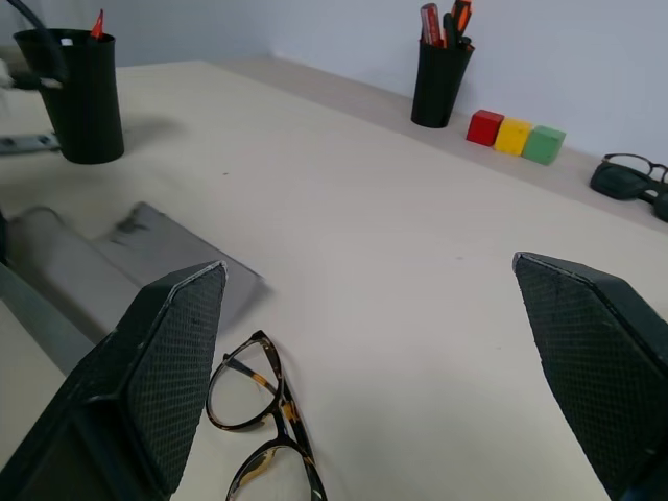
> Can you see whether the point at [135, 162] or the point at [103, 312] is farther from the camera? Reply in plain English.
The point at [135, 162] is farther.
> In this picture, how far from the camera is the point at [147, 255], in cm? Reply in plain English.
31.7 cm.
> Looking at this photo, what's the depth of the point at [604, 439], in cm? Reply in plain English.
It's roughly 6.8 cm from the lens.
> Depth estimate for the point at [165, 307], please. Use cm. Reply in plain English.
I'd estimate 7.1 cm.
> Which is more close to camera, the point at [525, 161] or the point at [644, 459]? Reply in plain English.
Closer: the point at [644, 459]
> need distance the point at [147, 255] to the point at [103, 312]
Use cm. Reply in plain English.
About 6.4 cm apart.
